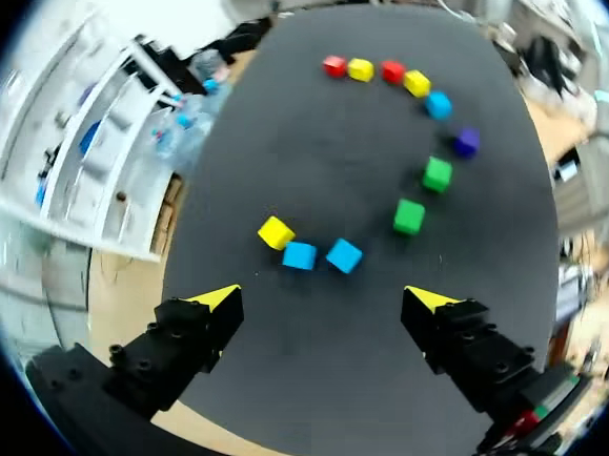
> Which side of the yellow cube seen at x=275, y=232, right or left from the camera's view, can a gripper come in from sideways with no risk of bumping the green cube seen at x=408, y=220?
Left.
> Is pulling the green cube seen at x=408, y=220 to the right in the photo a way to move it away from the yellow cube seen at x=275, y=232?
Yes.
